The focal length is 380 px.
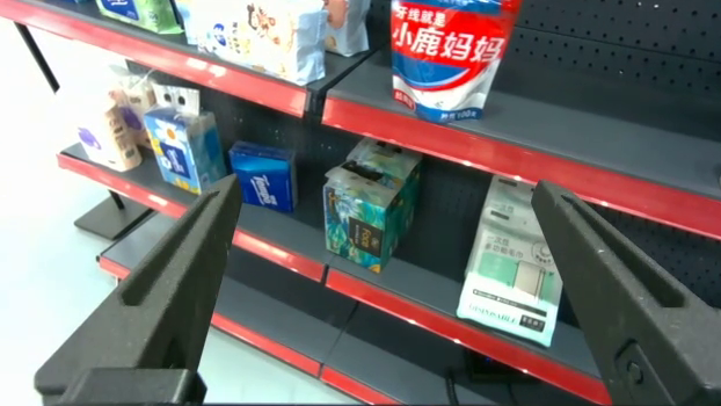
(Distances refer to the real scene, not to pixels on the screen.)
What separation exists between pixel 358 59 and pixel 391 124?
0.583 feet

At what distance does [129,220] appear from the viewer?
1361 mm

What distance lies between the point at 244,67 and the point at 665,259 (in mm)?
894

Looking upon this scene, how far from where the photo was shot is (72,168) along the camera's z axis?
996mm

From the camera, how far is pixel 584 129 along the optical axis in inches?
19.97

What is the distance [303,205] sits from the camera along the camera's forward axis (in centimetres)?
91.9

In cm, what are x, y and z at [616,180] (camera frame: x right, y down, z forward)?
(29.6, -2.6, 44.1)

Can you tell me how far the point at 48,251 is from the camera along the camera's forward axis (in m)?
1.285

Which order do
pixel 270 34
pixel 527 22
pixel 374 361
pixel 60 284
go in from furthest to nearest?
1. pixel 60 284
2. pixel 374 361
3. pixel 527 22
4. pixel 270 34

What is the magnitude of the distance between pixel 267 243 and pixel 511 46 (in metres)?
0.610

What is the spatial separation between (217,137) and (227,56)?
0.346 meters

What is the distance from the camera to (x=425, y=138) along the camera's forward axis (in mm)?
503

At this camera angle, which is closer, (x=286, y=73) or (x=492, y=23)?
(x=492, y=23)

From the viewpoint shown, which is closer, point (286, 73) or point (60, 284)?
point (286, 73)

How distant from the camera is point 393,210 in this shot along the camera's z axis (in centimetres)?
71.3

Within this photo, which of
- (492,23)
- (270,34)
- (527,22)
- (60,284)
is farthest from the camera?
(60,284)

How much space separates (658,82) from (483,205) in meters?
0.348

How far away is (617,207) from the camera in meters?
0.445

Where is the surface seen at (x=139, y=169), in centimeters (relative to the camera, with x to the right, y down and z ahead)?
(-55.4, -8.3, 95.7)

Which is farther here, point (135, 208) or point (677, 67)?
point (135, 208)

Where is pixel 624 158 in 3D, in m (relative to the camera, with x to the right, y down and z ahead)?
(0.319, -0.054, 0.460)

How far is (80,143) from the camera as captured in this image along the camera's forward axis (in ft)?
3.280

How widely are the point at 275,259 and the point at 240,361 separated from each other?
0.440m
